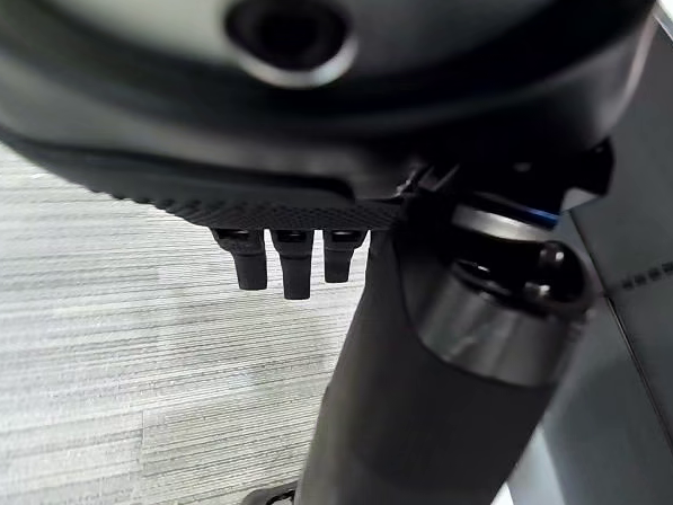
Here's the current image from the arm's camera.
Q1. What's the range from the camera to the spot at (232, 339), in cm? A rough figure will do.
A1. About 59 centimetres

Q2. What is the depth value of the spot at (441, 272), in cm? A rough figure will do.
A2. About 6 centimetres

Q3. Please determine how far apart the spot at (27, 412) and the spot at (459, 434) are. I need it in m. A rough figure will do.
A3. About 0.68 metres

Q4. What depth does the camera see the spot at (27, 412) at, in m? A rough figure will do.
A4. About 0.50 metres

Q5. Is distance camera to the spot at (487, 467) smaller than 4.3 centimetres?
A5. No

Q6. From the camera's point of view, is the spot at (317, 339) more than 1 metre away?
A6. No

